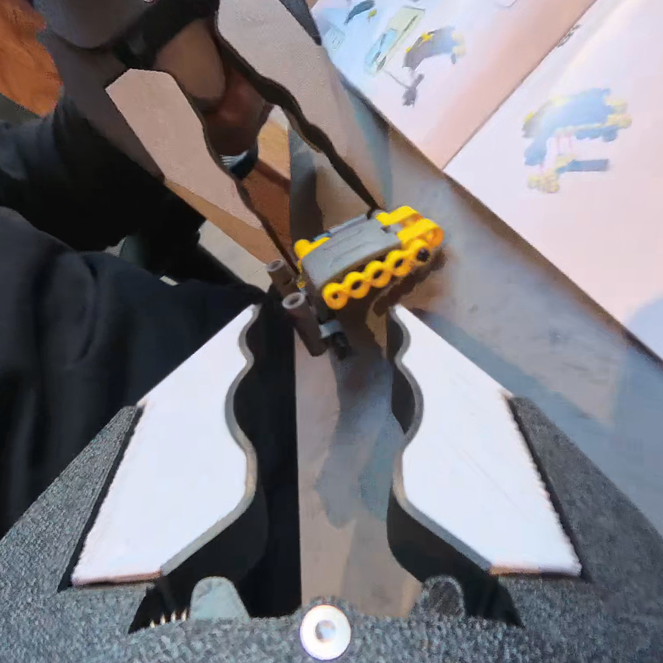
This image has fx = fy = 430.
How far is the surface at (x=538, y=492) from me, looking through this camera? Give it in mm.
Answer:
73
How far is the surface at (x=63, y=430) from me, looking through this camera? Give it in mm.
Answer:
190
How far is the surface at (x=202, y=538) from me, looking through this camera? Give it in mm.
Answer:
64
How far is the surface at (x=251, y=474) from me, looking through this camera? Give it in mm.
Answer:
75
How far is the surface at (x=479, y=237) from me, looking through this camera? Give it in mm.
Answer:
151
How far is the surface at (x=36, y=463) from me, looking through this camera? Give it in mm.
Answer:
184
